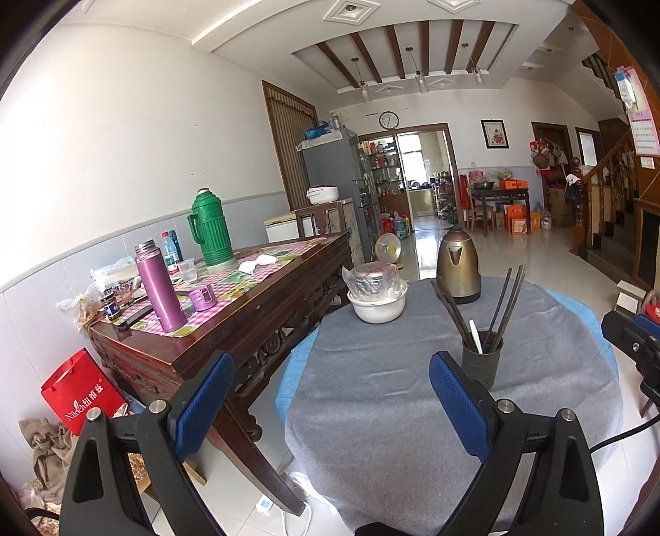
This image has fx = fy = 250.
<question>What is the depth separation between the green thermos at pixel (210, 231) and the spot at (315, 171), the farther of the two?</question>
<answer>2082 millimeters</answer>
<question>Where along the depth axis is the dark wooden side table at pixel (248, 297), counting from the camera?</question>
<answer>546 millimeters</answer>
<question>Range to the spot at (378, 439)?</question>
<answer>354 millimeters</answer>
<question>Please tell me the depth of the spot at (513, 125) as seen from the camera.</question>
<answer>2978 millimeters</answer>
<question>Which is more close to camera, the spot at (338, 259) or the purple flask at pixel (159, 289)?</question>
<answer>the purple flask at pixel (159, 289)</answer>
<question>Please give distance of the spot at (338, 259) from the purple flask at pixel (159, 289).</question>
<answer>734 millimeters</answer>
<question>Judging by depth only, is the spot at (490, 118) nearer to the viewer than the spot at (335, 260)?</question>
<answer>no</answer>
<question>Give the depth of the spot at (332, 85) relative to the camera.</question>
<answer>2989 millimeters</answer>
